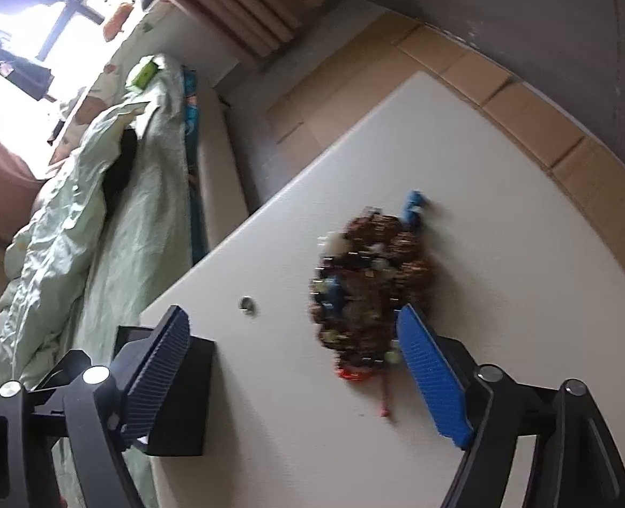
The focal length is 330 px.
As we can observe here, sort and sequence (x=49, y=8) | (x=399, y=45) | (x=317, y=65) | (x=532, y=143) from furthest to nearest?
(x=49, y=8)
(x=317, y=65)
(x=399, y=45)
(x=532, y=143)

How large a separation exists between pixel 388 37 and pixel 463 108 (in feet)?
3.333

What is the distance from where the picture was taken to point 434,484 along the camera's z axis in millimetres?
146

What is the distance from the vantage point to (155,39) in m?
1.193

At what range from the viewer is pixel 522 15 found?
42.0cm

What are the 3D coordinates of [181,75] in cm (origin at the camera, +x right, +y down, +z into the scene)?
(-54.5, -74.0, 115.1)

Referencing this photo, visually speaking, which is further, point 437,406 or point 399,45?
point 399,45

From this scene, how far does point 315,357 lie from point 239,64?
1.645 m

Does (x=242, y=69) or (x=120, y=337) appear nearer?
(x=120, y=337)

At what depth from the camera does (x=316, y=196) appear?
281mm

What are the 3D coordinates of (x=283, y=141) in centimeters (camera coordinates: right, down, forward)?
(-10.3, -40.4, 113.1)

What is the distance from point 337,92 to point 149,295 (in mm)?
913

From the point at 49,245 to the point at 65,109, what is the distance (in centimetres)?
119.8

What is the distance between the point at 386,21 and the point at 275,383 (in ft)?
4.234

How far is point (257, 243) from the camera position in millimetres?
309

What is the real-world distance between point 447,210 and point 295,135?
0.989m

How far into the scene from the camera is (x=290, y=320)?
254 mm

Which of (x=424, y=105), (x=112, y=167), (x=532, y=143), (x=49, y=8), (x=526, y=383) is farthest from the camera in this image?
(x=49, y=8)

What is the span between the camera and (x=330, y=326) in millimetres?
191

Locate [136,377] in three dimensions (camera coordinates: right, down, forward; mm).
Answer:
(-48, 36, 78)

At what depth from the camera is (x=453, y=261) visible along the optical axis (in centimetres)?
18.9

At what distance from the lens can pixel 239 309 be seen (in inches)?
11.55

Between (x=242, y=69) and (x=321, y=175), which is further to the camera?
(x=242, y=69)
